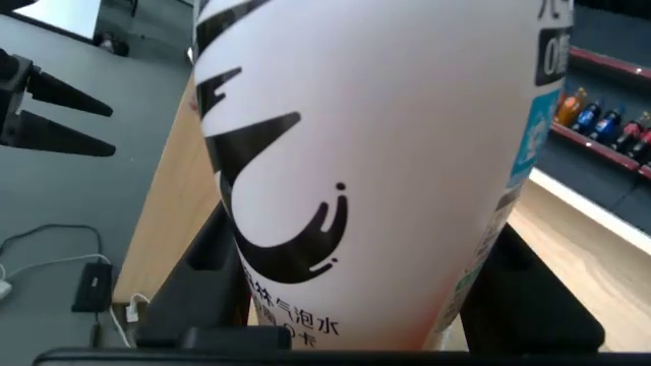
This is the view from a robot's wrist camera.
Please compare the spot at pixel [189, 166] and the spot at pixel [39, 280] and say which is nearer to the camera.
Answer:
spot at pixel [189, 166]
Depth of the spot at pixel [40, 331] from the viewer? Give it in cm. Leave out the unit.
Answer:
105.8
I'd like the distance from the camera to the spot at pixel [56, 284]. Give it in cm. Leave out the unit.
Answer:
121.7
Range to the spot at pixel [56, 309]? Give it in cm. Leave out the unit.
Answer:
113.8
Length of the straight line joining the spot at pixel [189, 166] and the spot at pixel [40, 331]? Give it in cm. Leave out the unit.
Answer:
72.4
